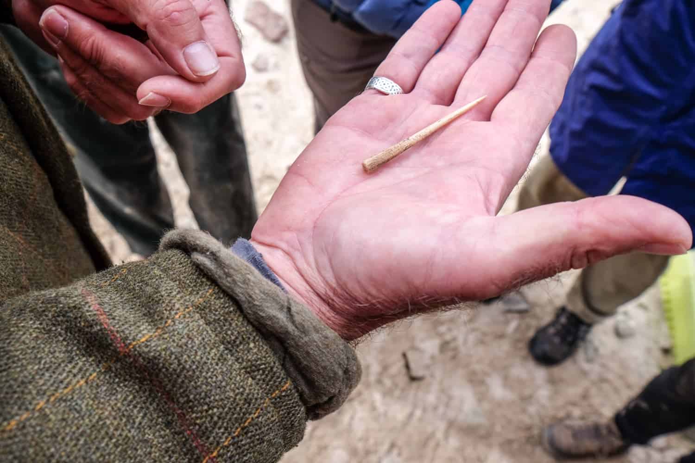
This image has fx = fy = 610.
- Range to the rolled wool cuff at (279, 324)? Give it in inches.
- 10.9 inches
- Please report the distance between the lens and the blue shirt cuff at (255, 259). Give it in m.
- 0.319 metres
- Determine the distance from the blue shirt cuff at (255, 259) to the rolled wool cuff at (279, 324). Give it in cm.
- 5.3 centimetres
